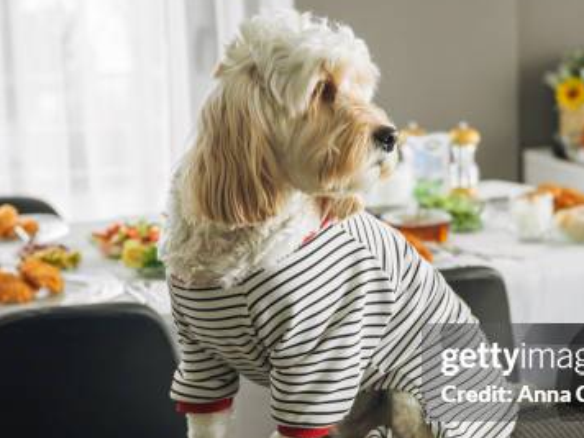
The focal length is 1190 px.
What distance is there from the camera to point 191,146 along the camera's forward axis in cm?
138

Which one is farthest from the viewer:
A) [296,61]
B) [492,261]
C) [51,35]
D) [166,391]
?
[51,35]

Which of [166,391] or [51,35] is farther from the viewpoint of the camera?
[51,35]

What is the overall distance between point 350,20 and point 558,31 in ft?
2.80

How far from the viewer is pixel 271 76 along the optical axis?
1327 millimetres

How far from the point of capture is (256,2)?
3.83 metres

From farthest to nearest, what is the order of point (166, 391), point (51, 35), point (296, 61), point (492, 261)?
1. point (51, 35)
2. point (492, 261)
3. point (166, 391)
4. point (296, 61)

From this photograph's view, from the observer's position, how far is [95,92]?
3856mm

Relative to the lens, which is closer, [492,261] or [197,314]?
[197,314]

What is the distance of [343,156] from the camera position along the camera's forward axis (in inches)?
52.4

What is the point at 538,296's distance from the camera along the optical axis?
2461 mm

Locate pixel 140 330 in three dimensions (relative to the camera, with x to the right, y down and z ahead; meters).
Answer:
(-0.24, 0.18, 1.90)

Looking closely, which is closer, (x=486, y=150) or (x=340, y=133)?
(x=340, y=133)

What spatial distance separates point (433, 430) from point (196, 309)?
0.31 meters

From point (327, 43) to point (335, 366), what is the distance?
0.37 m

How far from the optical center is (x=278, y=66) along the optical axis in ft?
4.35

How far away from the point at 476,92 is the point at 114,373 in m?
2.48

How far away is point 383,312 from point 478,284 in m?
0.67

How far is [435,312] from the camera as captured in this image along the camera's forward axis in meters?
1.42

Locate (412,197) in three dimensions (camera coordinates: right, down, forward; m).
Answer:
(0.31, -0.05, 3.02)

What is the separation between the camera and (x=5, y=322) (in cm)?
184

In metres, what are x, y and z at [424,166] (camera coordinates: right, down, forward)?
(0.36, -0.14, 3.19)

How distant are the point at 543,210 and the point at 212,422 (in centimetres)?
143
